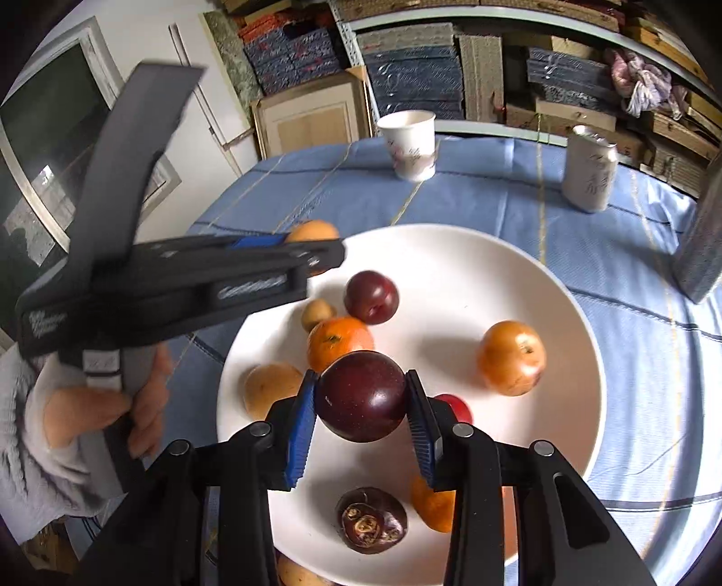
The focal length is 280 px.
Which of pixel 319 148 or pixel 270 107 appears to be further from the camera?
pixel 270 107

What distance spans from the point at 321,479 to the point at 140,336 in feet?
0.45

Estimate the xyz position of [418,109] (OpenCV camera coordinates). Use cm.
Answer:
(23.7, -84.8, 95.2)

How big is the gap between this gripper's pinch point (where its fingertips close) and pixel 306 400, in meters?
0.04

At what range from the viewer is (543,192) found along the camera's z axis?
0.26 meters

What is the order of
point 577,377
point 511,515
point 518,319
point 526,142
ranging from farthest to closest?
point 526,142 > point 518,319 > point 577,377 > point 511,515

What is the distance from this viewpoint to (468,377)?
16.9cm

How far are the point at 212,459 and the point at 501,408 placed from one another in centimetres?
15.9

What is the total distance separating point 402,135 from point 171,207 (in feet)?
3.92

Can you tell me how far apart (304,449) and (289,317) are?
15.4 centimetres

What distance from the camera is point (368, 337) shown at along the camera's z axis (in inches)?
6.82

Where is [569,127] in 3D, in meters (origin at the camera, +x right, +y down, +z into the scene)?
(0.785, -0.684, 0.664)

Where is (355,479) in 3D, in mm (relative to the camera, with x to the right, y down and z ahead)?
(-4, 106, 148)

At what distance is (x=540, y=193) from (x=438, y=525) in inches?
13.48

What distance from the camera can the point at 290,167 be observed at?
46.4cm

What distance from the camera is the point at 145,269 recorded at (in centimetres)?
6.3

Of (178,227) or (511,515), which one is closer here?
(511,515)

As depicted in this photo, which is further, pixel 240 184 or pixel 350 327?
pixel 240 184

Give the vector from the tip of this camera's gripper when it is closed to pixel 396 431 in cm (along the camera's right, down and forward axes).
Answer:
(2.0, 4.1, 3.2)

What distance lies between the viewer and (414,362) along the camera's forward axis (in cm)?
18.6

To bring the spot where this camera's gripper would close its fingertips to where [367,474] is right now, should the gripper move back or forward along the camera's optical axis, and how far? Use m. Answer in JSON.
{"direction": "forward", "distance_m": 0.019}

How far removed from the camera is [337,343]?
0.541 ft

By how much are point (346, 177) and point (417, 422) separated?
1.242 ft

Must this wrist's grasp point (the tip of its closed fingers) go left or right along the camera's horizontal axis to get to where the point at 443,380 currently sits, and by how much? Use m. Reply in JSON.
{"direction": "right", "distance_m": 0.051}

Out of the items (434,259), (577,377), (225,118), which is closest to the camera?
(577,377)

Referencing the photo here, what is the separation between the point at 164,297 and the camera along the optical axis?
6.7 centimetres

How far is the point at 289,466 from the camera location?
0.215ft
